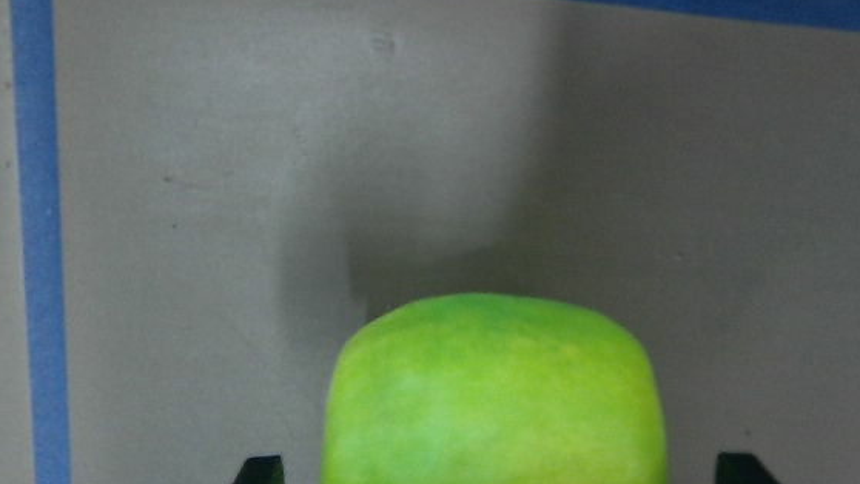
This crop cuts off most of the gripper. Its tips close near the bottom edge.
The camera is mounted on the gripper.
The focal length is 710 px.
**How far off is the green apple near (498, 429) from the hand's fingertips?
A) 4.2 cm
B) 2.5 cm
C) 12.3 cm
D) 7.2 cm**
A

